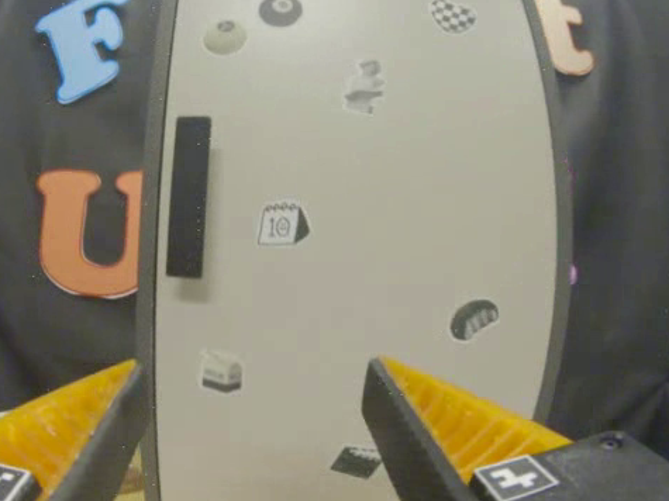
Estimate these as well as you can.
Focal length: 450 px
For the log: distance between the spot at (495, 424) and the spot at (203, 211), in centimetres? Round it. About 32 cm.
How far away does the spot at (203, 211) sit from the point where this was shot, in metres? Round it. About 0.38 m.
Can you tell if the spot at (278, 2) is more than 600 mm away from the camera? Nope.
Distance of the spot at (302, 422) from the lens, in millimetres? About 390 mm.
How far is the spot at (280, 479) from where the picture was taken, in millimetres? About 393 mm.
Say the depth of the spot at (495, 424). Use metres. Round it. About 0.11 m.
